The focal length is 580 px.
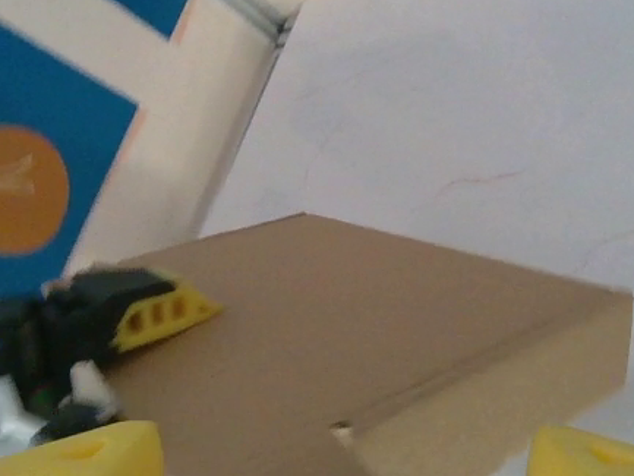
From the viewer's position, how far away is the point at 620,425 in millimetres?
361

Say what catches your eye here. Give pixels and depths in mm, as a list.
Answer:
- paper box (384, 333): 245 mm

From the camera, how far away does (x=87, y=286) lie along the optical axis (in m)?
0.259

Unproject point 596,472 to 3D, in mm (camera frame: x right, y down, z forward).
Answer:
(36, 30, 72)

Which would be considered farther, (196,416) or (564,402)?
(564,402)

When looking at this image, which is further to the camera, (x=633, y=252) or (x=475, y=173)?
(x=475, y=173)

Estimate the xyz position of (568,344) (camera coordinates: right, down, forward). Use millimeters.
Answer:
(107, 46, 240)

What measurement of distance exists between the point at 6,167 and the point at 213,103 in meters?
0.317

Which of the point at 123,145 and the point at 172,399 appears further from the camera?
the point at 123,145

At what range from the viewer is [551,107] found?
1.632 ft

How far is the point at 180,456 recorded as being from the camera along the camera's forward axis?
0.587 feet

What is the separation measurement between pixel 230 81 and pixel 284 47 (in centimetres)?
11.1

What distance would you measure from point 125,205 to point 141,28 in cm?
25.5

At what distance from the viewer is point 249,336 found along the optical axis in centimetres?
26.0

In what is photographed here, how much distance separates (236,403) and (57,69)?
0.698 m

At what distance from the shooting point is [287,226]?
0.443 m

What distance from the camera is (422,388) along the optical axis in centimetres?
20.1

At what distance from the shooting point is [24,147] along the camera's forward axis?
29.31 inches
